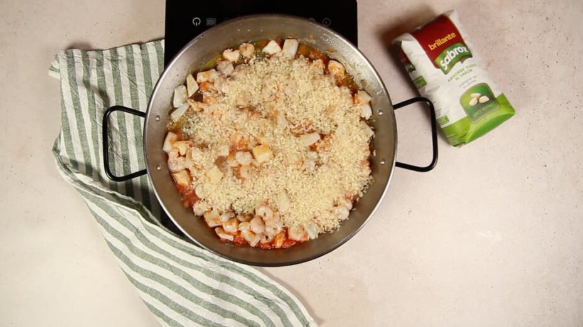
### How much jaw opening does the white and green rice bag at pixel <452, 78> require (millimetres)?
97 millimeters

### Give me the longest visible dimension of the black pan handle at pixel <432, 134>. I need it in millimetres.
104 millimeters

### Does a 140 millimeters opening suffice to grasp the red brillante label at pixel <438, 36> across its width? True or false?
True

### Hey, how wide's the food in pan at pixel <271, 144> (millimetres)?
296 millimeters

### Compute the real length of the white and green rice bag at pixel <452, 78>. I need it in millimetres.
178 millimeters

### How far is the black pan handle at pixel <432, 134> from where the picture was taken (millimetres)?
1059 millimeters

